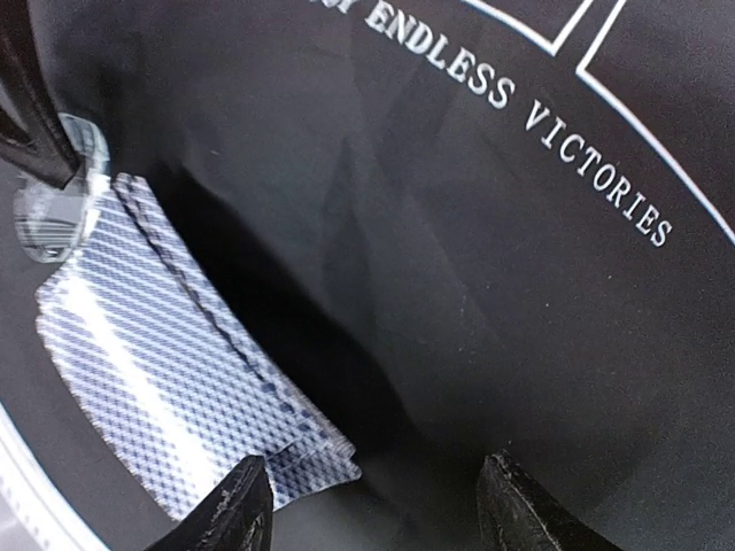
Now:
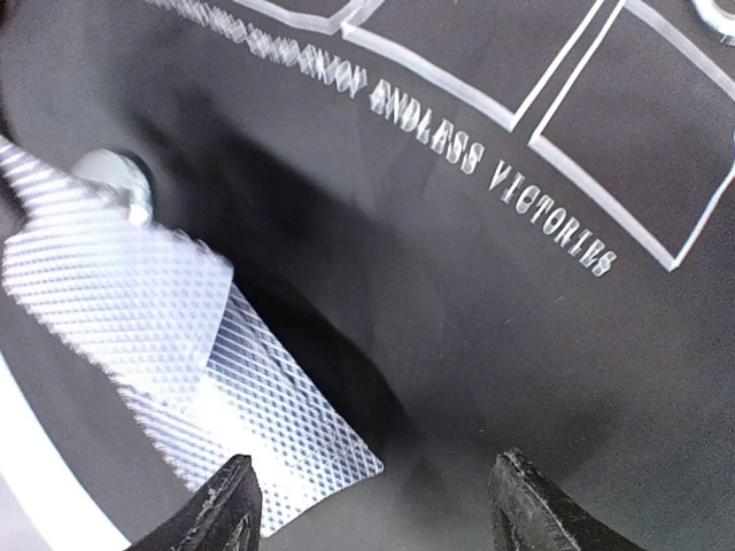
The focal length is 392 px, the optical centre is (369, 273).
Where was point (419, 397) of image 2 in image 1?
[432, 399]
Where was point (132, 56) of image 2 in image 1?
[92, 3]
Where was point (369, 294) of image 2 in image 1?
[368, 270]
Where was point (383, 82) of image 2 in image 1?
[382, 4]
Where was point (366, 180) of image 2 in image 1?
[364, 124]
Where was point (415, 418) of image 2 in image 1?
[426, 423]
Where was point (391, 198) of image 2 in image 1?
[395, 146]
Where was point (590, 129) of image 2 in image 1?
[643, 68]
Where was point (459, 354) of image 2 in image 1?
[483, 346]
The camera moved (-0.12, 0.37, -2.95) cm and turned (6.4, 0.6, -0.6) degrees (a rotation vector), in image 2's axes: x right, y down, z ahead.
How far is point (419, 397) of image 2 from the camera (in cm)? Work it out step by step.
Match in image 1: (432, 399)
Lens distortion: small
Corrected for the turn = (432, 399) rotated by (-6.4, -0.6, 0.6) degrees = (429, 450)
Disparity in y = 450 - 397 = 53 px
Pixels from centre = 450 - 273 = 177 px
Depth = (focal length * move down - pixels from centre * move ahead) / disparity = (392 * 0.37 - 177 * (-2.95)) / 53 = (145.04 - (-522.15)) / 53 = 667.19 / 53 = 12.6 cm
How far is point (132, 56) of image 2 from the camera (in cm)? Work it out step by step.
Match in image 1: (92, 3)
Lens distortion: too large to triangulate
Depth ≈ 15.9 cm
